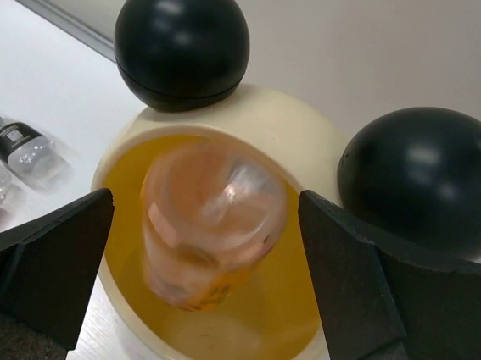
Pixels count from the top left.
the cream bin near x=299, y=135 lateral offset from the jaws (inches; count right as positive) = 2.0
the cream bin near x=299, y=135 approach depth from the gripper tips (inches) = 1.7
